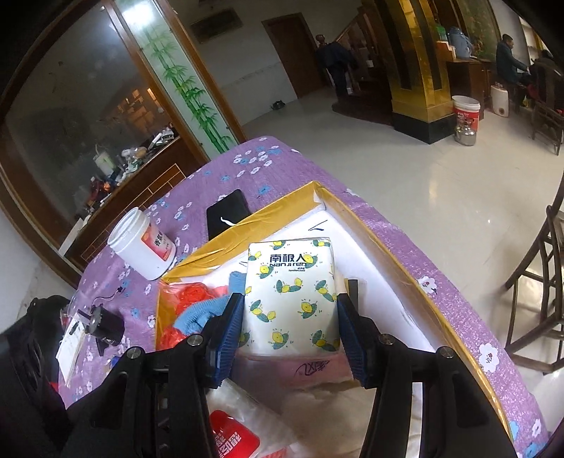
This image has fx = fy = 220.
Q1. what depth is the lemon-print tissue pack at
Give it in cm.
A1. about 11.1 cm

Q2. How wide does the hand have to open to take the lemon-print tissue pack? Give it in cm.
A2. about 4.9 cm

